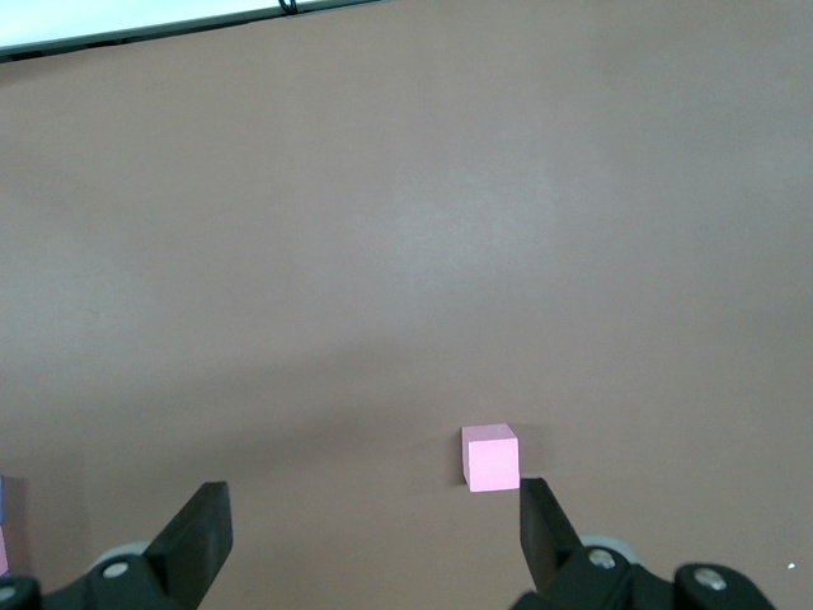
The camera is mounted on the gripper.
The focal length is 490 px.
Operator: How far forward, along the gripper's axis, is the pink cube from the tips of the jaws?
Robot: 40.1 cm
